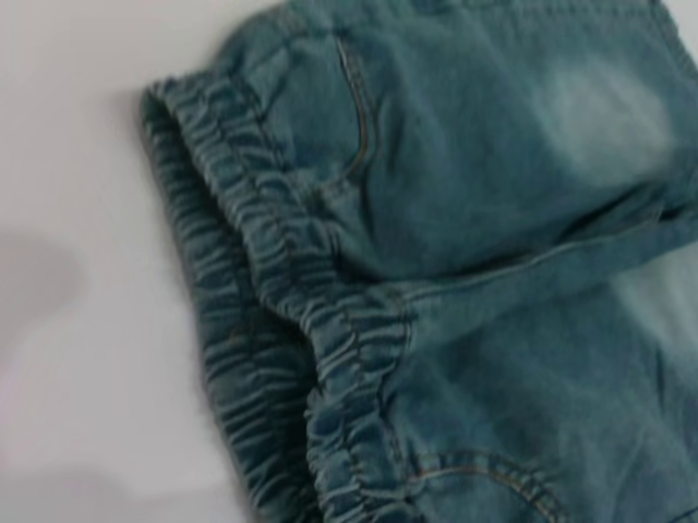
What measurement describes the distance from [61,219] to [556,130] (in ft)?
0.988

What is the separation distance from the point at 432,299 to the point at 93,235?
0.441 feet

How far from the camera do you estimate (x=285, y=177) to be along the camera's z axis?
28.5 centimetres

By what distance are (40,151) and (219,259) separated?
2.99 inches

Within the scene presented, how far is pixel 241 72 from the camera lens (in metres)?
0.294

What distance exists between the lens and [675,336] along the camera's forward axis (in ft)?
1.314

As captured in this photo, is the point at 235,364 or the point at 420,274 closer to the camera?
the point at 235,364

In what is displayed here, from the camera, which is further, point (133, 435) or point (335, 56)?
point (335, 56)

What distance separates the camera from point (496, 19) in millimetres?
424

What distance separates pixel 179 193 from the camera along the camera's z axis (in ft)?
0.868

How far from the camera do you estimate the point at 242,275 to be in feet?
0.856

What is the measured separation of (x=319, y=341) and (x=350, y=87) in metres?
0.149

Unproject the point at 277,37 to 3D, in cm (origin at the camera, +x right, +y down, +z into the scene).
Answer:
(-3.0, -10.7, 31.5)

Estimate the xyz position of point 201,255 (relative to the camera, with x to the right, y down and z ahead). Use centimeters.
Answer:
(-5.4, -0.3, 25.6)

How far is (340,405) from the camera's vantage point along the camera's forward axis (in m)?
0.249

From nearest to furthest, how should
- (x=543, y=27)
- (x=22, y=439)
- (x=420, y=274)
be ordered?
(x=22, y=439) < (x=420, y=274) < (x=543, y=27)

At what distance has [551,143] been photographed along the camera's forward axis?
409 millimetres

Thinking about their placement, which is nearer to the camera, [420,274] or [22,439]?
[22,439]

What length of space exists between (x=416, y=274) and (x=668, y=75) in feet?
1.161

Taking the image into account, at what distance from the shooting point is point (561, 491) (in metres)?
0.298

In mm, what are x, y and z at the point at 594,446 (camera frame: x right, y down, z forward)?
(119, 86, 317)

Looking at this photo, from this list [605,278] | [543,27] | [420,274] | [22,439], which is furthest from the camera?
[543,27]

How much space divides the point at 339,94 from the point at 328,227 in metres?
0.085
